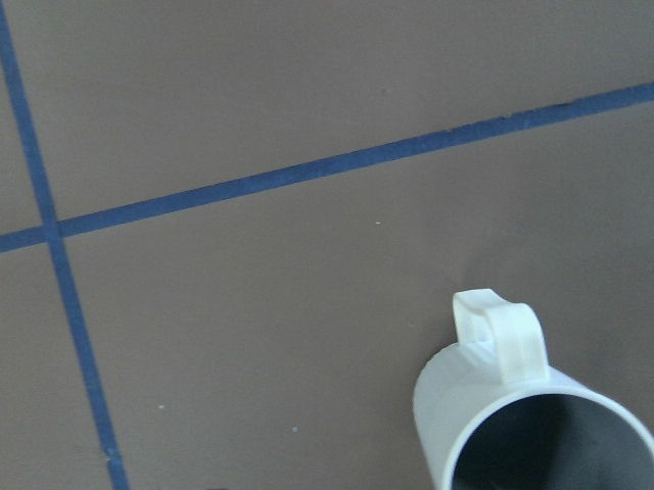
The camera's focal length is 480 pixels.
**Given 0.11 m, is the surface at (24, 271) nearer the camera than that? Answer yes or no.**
no

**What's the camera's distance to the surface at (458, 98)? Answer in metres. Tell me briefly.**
In this image, the depth of the surface at (458, 98) is roughly 0.263 m.

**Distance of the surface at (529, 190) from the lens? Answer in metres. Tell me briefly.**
The surface at (529, 190) has a depth from the camera of 0.263 m.

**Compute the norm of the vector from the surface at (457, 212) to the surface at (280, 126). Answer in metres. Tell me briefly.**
The 3D distance between the surface at (457, 212) and the surface at (280, 126) comes to 0.110 m.

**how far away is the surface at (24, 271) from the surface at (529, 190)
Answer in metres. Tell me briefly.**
The distance from the surface at (529, 190) to the surface at (24, 271) is 0.294 m.

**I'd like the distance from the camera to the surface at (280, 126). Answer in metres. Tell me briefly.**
In this image, the depth of the surface at (280, 126) is roughly 0.268 m.

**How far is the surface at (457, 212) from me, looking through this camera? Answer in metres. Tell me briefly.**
The surface at (457, 212) has a depth from the camera of 0.265 m.

